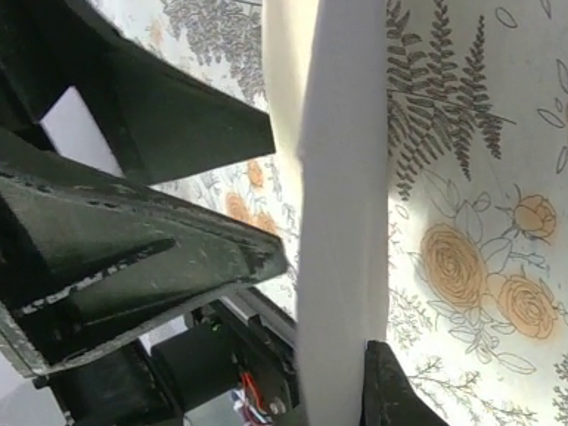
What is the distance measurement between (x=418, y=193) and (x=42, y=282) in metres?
0.153

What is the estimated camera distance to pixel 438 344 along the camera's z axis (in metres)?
0.298

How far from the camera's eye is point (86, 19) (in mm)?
266

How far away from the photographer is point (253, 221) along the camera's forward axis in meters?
0.441

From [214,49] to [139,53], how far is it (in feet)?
0.438

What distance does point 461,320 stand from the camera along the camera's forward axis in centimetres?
27.7

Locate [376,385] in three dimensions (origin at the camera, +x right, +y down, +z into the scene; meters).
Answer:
(0.016, 0.030, 0.107)

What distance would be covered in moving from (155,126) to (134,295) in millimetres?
100

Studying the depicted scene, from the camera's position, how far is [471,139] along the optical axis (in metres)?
0.237

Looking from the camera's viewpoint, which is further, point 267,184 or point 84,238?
point 267,184

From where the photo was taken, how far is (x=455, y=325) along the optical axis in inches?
11.11

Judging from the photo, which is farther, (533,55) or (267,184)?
(267,184)

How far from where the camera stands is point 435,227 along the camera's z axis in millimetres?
271

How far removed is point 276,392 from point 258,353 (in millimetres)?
34

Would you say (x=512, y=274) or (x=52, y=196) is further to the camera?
(x=512, y=274)

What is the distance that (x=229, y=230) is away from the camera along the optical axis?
197 mm

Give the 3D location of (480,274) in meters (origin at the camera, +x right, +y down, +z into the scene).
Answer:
(0.082, 0.026, 0.256)

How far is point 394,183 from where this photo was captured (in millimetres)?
288

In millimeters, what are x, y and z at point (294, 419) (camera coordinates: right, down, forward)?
(2, 31, 94)

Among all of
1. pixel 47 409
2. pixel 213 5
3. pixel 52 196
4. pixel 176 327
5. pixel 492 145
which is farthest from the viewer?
pixel 176 327

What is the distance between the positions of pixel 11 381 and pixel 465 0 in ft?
2.450

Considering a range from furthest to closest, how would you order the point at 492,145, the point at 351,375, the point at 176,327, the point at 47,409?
the point at 176,327 > the point at 47,409 > the point at 492,145 > the point at 351,375

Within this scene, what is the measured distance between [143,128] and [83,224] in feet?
0.326
